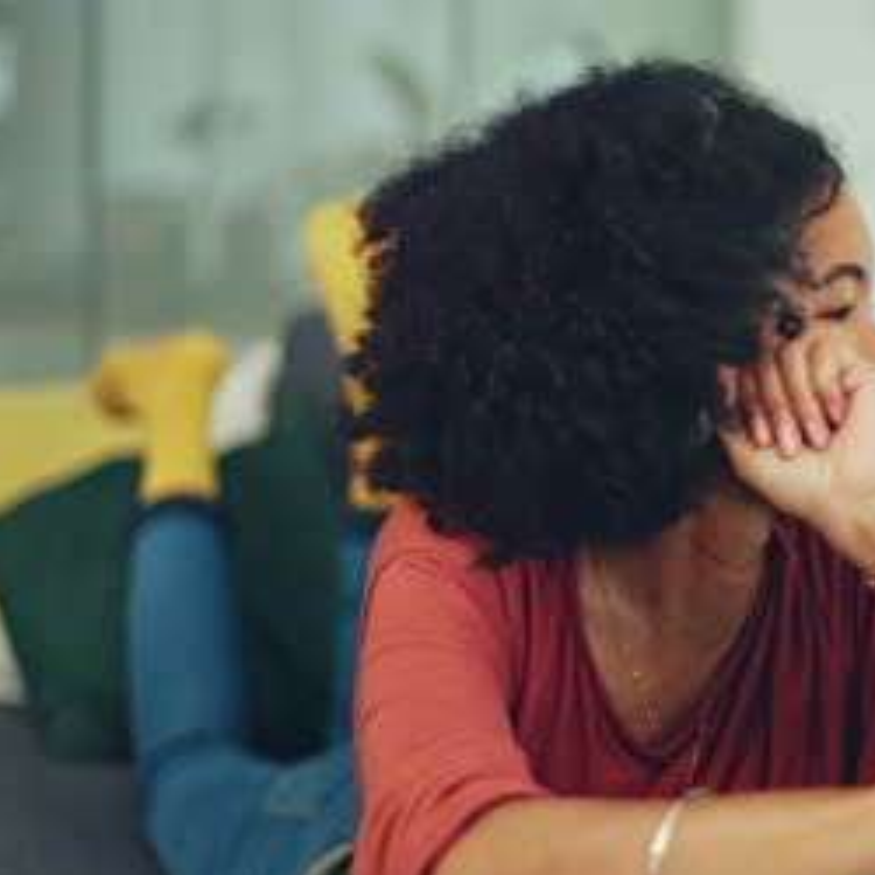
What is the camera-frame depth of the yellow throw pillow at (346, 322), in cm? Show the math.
Edges: (328, 201), (382, 512)
Physical span across the view ≈ 35.3 cm
Span in pixels = √((382 − 328)² + (512 − 201)²) = 316 px
Focal length ≈ 1910 px
Depth = focal length × physical span ÷ span in pixels = 1910 × 35.3 ÷ 316 = 213.4 cm
